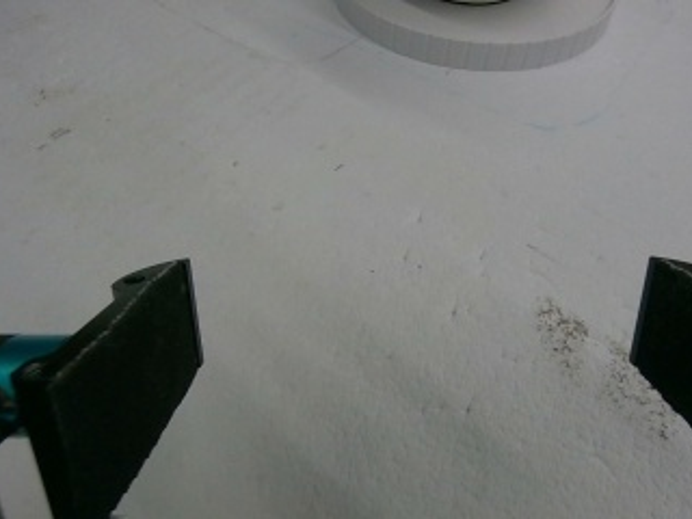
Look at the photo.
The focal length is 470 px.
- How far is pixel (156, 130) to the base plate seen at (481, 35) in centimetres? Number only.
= 16.4
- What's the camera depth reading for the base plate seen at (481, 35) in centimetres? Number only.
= 23.4
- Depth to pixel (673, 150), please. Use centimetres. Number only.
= 20.5
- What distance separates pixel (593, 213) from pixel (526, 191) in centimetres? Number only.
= 2.7
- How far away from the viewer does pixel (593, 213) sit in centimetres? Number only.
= 18.4
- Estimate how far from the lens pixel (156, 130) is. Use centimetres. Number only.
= 21.5
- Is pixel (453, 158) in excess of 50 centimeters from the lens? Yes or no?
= no
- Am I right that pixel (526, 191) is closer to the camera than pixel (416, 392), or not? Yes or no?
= no
